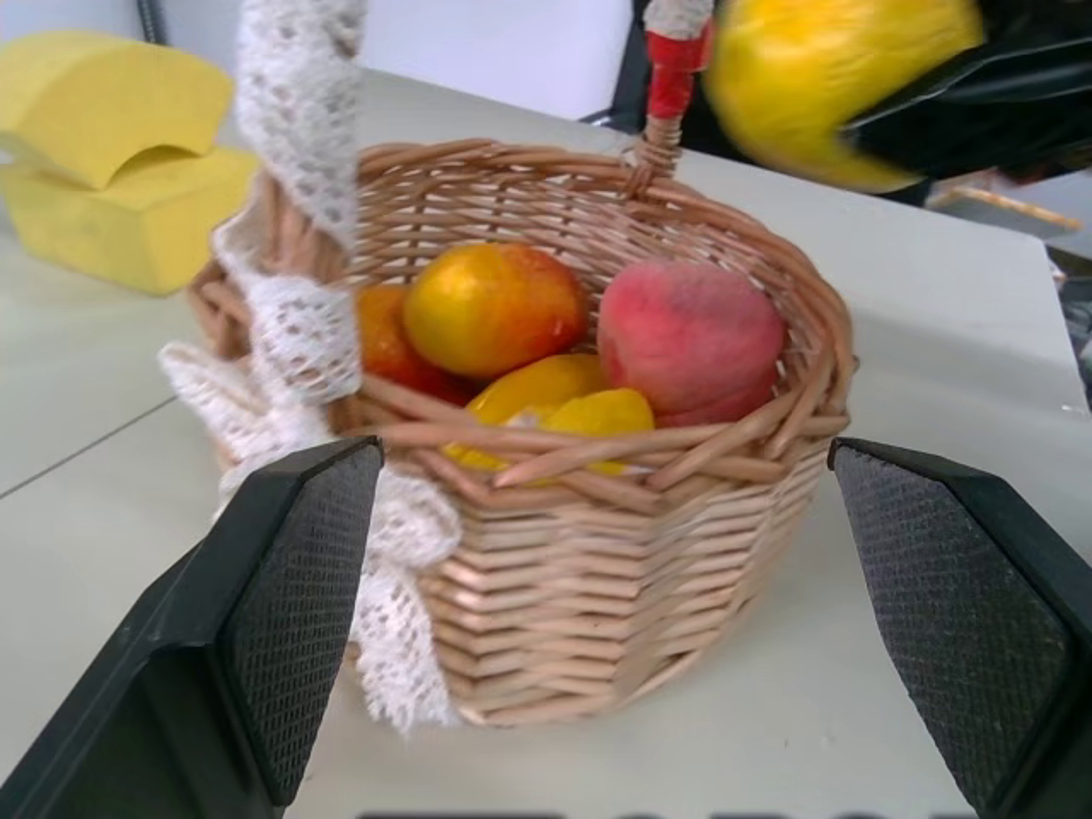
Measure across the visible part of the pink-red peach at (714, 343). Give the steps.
Actual span ≈ 6.3 cm
Edge pixels: (598, 343), (784, 343)
Apparent span = 784 − 598 = 186 px
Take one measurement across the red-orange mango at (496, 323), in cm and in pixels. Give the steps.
Actual span ≈ 5.0 cm
Edge pixels: (496, 243), (496, 379)
Apparent span = 379 − 243 = 136 px
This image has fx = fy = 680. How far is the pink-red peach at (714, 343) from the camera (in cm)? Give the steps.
Distance from the camera = focal length × actual span / apparent span = 680 × 6.3 / 186 = 23.0 cm
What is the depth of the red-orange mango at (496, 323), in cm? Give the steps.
Distance from the camera = focal length × actual span / apparent span = 680 × 5.0 / 136 = 25.0 cm
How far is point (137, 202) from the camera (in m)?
0.33
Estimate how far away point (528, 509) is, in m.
0.14
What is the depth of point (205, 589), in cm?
6.3
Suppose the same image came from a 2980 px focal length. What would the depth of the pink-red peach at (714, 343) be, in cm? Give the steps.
Distance from the camera = focal length × actual span / apparent span = 2980 × 6.3 / 186 = 100.9 cm
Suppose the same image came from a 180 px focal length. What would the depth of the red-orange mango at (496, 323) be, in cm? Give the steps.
Distance from the camera = focal length × actual span / apparent span = 180 × 5.0 / 136 = 6.6 cm
